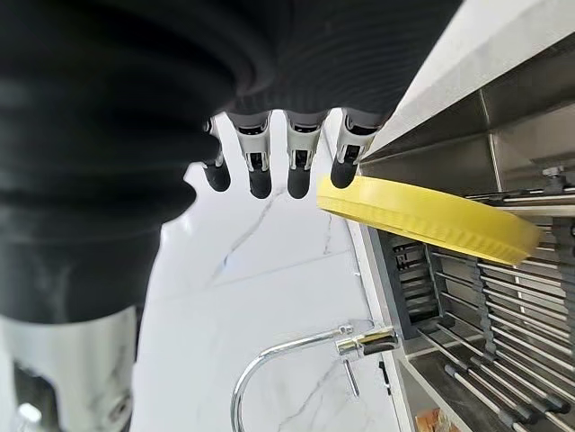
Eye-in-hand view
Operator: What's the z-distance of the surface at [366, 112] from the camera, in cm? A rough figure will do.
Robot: Roughly 10 centimetres from the viewpoint.
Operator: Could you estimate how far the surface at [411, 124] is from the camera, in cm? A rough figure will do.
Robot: The surface at [411, 124] sits about 26 centimetres away.
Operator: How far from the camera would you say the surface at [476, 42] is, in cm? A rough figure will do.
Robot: I'd say 16 centimetres.
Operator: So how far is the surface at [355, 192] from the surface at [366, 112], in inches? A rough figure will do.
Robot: My estimate is 6 inches.
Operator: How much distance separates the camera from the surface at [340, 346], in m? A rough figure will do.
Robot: Roughly 0.48 metres from the viewpoint.
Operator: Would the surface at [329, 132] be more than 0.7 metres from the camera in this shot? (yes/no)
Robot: No.
